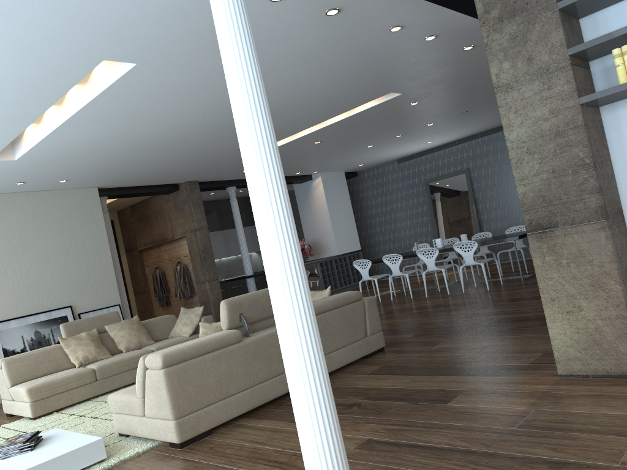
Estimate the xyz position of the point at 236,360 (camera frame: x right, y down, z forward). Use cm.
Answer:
(-62, 100, 433)

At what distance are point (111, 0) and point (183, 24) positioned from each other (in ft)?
2.06

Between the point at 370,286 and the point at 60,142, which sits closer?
the point at 60,142

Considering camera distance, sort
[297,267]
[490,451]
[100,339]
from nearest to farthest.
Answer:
[297,267]
[490,451]
[100,339]

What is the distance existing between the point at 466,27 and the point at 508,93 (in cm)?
192

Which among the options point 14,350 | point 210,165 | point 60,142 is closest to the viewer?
point 60,142

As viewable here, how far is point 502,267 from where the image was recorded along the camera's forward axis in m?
11.3

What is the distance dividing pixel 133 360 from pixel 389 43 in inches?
189

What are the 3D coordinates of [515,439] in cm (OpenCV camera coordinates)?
(107, 108, 287)

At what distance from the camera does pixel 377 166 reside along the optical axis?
14.3 meters

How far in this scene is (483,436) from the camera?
118 inches

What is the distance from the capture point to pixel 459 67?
6619 millimetres

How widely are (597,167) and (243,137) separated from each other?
2352mm

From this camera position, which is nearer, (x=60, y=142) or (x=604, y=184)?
(x=604, y=184)

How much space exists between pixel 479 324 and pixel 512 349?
1390mm

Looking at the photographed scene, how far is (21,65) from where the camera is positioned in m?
4.04

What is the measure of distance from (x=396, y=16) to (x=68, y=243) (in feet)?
21.2

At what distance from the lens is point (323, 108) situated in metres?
7.15

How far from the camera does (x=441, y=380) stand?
4.20 m

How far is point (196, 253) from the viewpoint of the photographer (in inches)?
415

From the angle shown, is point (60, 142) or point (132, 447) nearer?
point (132, 447)

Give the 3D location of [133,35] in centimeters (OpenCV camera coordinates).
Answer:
(-131, -145, 395)

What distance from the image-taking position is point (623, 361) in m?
3.41
